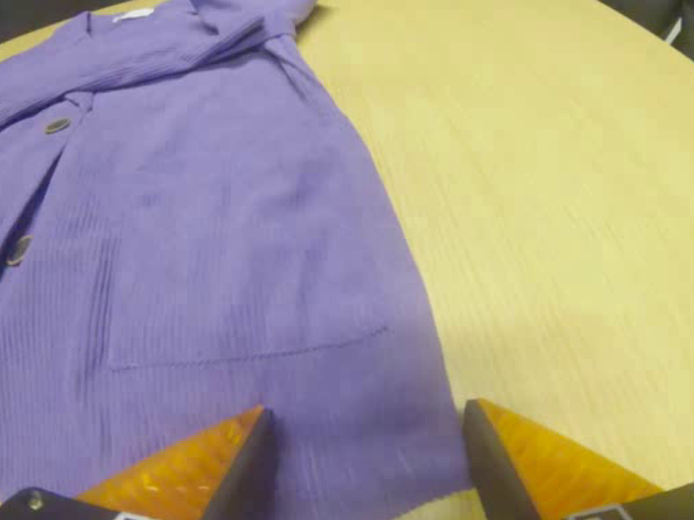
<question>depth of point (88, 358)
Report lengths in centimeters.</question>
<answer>14.9</answer>
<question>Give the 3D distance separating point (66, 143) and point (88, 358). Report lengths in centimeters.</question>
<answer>18.3</answer>
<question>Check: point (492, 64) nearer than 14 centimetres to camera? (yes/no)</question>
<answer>No</answer>
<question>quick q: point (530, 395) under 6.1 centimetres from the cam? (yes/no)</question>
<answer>No</answer>
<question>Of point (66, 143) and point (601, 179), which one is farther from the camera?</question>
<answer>point (66, 143)</answer>
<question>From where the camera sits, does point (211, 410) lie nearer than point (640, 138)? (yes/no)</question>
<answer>Yes</answer>
